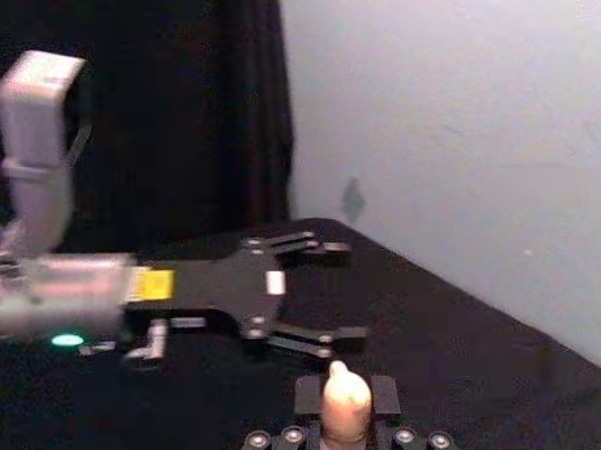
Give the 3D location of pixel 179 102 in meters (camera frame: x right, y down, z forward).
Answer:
(-0.209, -0.214, 0.904)

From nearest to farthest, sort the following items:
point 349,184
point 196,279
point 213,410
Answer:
point 196,279
point 213,410
point 349,184

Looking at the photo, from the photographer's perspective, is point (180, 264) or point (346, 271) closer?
point (180, 264)

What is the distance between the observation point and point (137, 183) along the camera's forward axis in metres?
0.916

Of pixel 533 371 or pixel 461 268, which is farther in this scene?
pixel 461 268

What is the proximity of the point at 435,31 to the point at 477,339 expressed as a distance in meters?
0.333

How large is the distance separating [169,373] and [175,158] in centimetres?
53.7

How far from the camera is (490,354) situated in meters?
0.467

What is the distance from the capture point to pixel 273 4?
87.9 cm

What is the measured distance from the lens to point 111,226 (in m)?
0.919

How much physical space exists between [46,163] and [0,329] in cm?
12.3

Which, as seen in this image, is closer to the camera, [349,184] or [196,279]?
[196,279]

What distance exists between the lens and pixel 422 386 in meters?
0.431

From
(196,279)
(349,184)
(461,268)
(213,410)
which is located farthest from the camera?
(349,184)

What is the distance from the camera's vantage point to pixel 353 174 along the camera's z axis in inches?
30.57

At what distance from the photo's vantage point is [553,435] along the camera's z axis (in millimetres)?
367

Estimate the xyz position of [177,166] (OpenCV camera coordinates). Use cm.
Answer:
(-22.1, -10.6, 93.5)

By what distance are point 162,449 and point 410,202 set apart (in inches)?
16.53

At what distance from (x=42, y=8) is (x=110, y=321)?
66.1 centimetres

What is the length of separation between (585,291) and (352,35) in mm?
452

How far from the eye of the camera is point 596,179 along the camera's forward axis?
0.422m

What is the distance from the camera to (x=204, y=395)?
0.435m

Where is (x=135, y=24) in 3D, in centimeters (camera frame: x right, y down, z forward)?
(-26.5, -32.4, 83.8)
